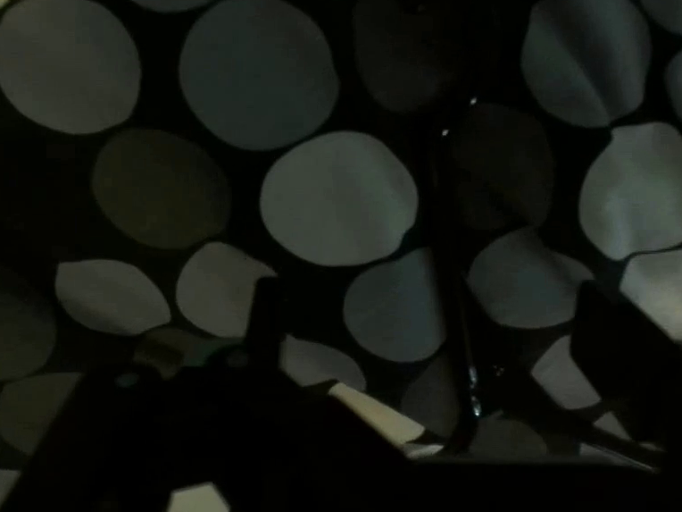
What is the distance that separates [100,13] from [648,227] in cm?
18.0

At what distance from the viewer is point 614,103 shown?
0.197 meters

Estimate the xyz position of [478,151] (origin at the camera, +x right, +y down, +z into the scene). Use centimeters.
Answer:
(4.2, -3.2, 20.1)

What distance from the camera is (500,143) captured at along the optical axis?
20.0cm

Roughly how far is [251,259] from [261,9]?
7.9 cm

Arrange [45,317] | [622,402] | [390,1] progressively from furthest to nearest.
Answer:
[45,317] > [390,1] > [622,402]

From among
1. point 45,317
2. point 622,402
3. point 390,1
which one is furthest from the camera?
point 45,317

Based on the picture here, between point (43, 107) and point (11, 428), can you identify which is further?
point (11, 428)

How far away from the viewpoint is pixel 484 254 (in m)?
0.220

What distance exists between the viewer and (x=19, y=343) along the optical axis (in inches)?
8.83

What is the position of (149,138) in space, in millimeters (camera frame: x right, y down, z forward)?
(-58, -35, 193)

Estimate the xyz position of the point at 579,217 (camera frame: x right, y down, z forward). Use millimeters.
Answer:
(77, -12, 215)

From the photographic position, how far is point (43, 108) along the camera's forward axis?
18.7cm

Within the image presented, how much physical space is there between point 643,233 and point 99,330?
18.7 centimetres

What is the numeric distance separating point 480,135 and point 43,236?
0.143m

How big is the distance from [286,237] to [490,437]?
11.8cm

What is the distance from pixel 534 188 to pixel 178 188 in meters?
0.112

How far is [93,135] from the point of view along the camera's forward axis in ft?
0.631

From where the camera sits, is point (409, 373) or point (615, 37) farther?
point (409, 373)

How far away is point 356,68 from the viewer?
18.6 centimetres

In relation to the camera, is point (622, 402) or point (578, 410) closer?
point (622, 402)

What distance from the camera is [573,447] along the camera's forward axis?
0.856 ft

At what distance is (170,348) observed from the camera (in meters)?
0.232
